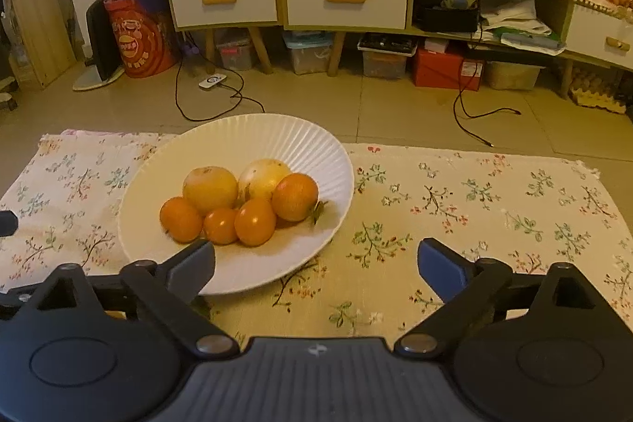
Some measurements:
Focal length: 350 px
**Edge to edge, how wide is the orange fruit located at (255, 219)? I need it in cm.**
Approx. 3.4 cm.

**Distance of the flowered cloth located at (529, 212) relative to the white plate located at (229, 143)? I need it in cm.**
Approx. 31.4 cm.

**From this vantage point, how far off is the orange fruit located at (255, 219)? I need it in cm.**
Approx. 25.9 cm.

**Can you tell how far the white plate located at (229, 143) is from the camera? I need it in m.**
Approx. 0.352 m.

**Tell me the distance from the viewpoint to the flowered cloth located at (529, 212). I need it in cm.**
Approx. 29.4 cm.

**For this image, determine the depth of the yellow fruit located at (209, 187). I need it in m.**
Approx. 0.283 m.

